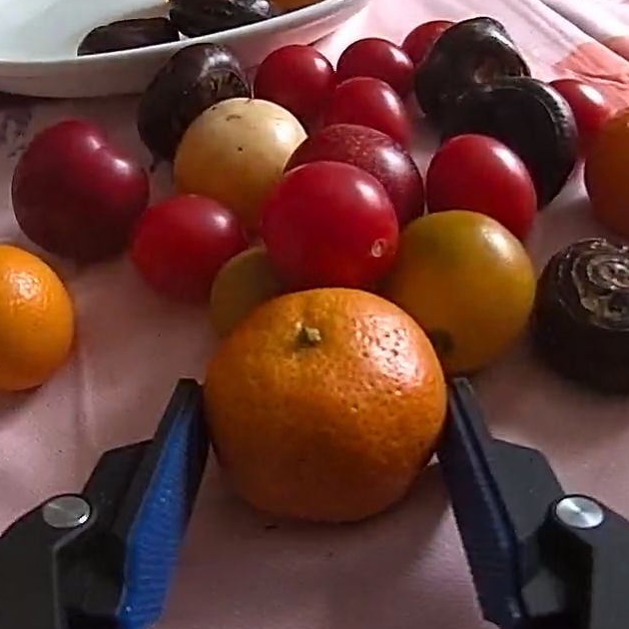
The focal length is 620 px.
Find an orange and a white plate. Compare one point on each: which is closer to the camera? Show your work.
Orange: at (326, 391), depth ≈ 9.8 cm
White plate: at (10, 22), depth ≈ 29.5 cm
Comparison: 9.8 < 29.5
Closer to the camera: orange
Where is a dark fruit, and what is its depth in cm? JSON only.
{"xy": [609, 324], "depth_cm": 12.4}
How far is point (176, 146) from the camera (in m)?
0.193
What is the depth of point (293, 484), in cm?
9.8
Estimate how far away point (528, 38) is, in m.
0.273
